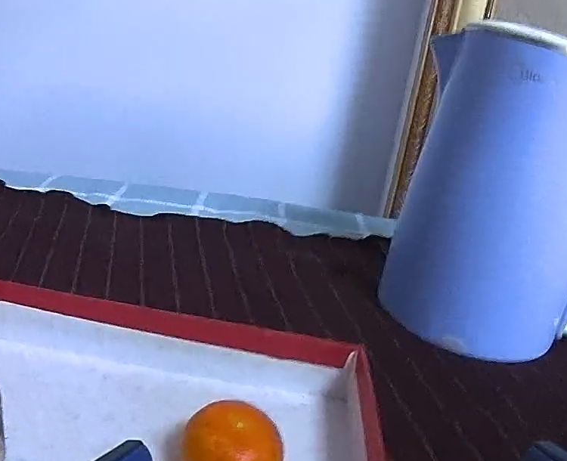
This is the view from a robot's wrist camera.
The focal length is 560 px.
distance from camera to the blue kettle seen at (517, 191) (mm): 356
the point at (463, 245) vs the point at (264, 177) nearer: point at (463, 245)
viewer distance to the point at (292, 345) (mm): 292
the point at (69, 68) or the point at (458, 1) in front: point at (458, 1)
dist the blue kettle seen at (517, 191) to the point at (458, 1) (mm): 405
